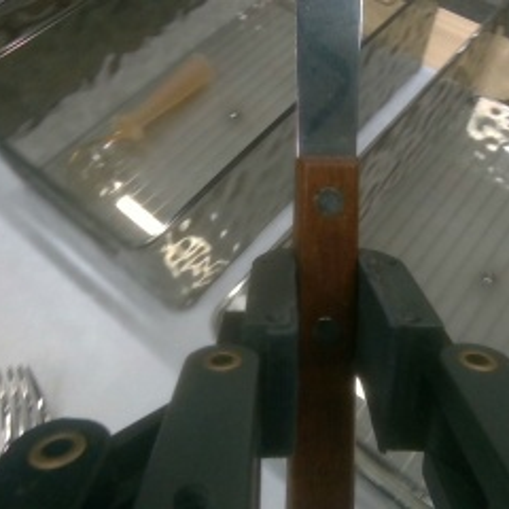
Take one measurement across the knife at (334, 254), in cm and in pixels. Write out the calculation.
Real span ≈ 1.1 cm
Endpoints: (295, 253), (356, 255)
Span in pixels = √((356 − 295)² + (255 − 253)²) = 61 px
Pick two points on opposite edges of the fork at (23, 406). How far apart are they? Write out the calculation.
Real span ≈ 2.3 cm
Endpoints: (0, 409), (45, 405)
Span in pixels = √((45 − 0)² + (409 − 405)²) = 45 px
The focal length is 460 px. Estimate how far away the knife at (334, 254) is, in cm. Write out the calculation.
Depth = focal length × real span ÷ span in pixels = 460 × 1.1 ÷ 61 = 8.3 cm
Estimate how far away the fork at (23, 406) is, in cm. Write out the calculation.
Depth = focal length × real span ÷ span in pixels = 460 × 2.3 ÷ 45 = 23.5 cm
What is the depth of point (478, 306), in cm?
24.9
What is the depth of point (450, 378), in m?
0.06
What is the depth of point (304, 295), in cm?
8.4
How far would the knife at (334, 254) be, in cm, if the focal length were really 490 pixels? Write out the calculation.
Depth = focal length × real span ÷ span in pixels = 490 × 1.1 ÷ 61 = 8.8 cm
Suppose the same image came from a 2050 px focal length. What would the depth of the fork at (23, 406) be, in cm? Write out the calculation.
Depth = focal length × real span ÷ span in pixels = 2050 × 2.3 ÷ 45 = 104.8 cm
